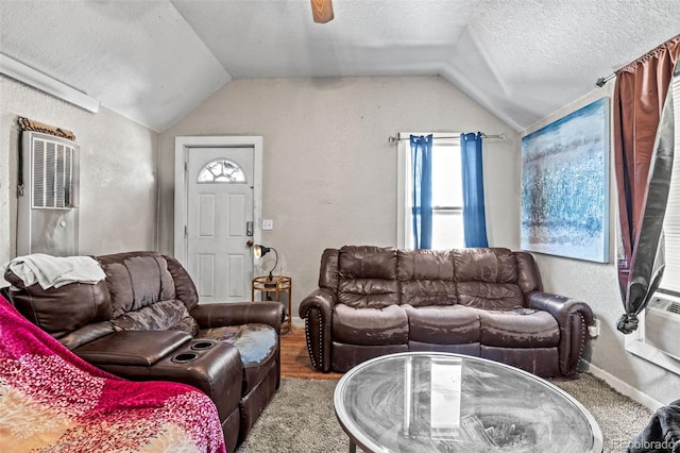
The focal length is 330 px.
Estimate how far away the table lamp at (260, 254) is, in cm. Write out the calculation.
Opposite edges: (254, 245), (273, 279)
True size ≈ 42.0 cm
Size in pixels = sqrt((273 - 254)^2 + (279 - 245)^2) = 39 px
Depth = focal length * true size / size in pixels = 330 * 42.0 / 39 = 355.4 cm
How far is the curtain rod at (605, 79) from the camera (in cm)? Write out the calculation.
Opposite edges: (597, 87), (615, 71)
True size ≈ 17.2 cm
Size in pixels = sqrt((615 - 597)^2 + (87 - 71)^2) = 24 px
Depth = focal length * true size / size in pixels = 330 * 17.2 / 24 = 236.5 cm
